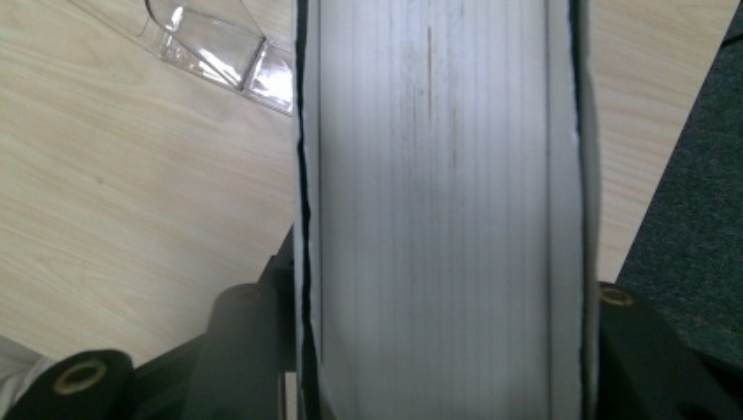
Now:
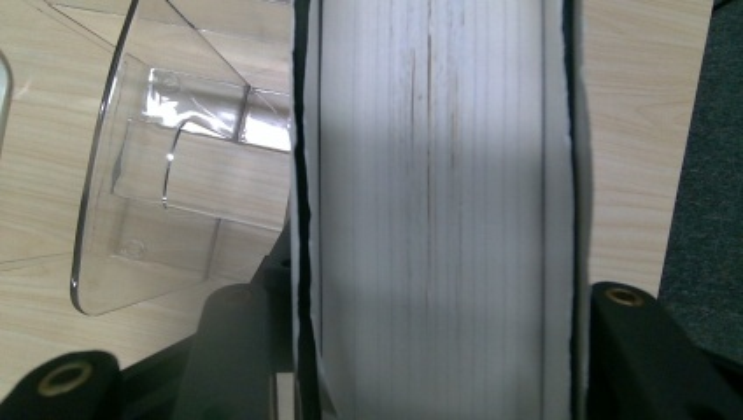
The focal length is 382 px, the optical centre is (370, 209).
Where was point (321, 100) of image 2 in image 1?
moved
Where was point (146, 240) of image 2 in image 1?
[194, 50]
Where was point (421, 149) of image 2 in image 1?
moved
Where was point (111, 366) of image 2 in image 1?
on the gripper
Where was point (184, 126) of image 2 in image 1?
out of view
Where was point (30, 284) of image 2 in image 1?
[84, 72]
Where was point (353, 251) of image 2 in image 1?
moved
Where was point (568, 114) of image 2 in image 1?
moved
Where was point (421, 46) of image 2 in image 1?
moved
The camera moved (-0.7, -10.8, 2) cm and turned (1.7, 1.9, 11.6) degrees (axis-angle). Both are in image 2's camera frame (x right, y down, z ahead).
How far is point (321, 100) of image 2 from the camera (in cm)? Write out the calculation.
Same point in image 1: it moved, so can't triangulate
Depth ≈ 6.5 cm
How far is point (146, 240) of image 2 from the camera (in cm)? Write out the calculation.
Same point in image 1: (194, 50)
Lens distortion: small
Corrected for the turn = (194, 50) rotated by (-1.7, -1.9, -11.6) degrees = (153, 100)
Disparity in y = 100 − 240 = -140 px
Pixels from centre = 100 − 209 = -109 px
Depth = (focal length × move down − pixels from centre × move ahead) / disparity = (382 × (-10.8) − (-109) × 2) / (-140) = (-4125.6 − (-218)) / (-140) = -3907.6 / (-140) = 27.9 cm
